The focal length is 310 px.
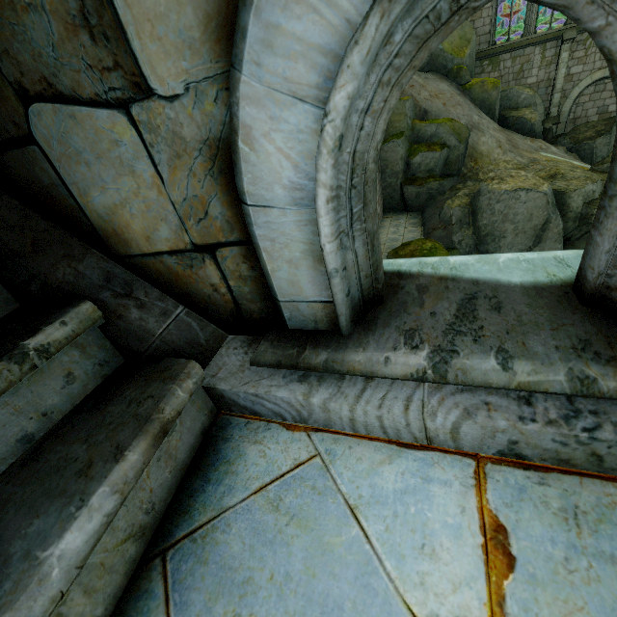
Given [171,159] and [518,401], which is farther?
[171,159]

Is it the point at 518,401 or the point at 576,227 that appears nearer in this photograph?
the point at 518,401

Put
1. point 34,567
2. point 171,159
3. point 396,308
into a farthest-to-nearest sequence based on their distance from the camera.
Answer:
point 396,308
point 171,159
point 34,567

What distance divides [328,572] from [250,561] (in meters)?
0.20

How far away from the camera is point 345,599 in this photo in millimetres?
691

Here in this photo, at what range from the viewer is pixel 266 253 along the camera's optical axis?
102cm

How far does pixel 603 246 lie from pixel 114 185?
1541 mm

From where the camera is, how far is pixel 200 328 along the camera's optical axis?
128 cm

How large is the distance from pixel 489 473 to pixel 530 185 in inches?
548

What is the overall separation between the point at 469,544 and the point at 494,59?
28.1 metres

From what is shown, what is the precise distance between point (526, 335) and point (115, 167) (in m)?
1.43

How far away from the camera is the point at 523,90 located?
1945 cm

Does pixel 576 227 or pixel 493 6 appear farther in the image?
pixel 493 6

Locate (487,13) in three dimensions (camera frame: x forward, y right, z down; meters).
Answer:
(19.00, 11.01, -18.20)

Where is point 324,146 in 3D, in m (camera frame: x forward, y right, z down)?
(0.72, 0.04, -0.38)

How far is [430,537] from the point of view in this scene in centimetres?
74

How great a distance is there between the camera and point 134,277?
1.27m

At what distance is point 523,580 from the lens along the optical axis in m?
0.65

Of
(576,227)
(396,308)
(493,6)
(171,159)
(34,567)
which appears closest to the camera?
(34,567)

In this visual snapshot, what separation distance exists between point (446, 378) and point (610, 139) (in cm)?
2653

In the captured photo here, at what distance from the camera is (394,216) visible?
16922mm

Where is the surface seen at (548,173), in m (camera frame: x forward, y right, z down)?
(13.53, 10.51, -5.94)

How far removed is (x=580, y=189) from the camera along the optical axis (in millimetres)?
11531
